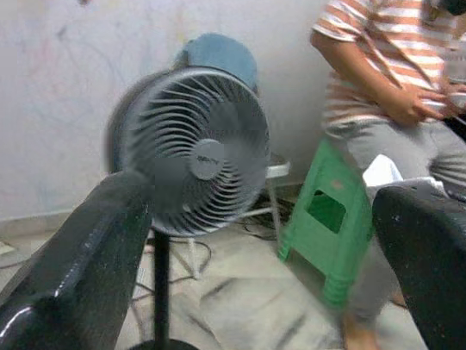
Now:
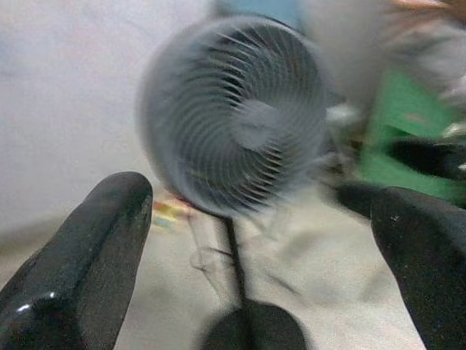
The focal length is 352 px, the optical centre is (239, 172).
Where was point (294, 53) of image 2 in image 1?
[250, 109]
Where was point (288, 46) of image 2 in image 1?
[246, 103]
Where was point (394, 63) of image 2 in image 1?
[329, 137]
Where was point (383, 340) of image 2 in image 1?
out of view
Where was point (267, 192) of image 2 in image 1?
[208, 222]
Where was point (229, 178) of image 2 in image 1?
[177, 203]
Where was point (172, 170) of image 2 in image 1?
hidden
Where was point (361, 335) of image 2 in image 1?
out of view
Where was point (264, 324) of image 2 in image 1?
out of view
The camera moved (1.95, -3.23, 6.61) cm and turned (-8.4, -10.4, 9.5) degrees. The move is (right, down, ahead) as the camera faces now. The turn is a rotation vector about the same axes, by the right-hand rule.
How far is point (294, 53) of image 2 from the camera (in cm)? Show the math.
Same point in image 1: (250, 109)
Lens distortion: small
With the camera's turn undone = (250, 109) rotated by (8.4, 10.4, -9.5) degrees = (301, 46)
Parallax in x = 301 - 294 = 7 px, too small to triangulate
Depth by eye: about 44.4 cm
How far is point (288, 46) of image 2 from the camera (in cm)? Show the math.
Same point in image 1: (246, 103)
Lens distortion: small
With the camera's turn undone = (246, 103) rotated by (8.4, 10.4, -9.5) degrees = (296, 40)
Parallax in x = 296 - 288 = 8 px, too small to triangulate
Depth by eye: about 43.8 cm
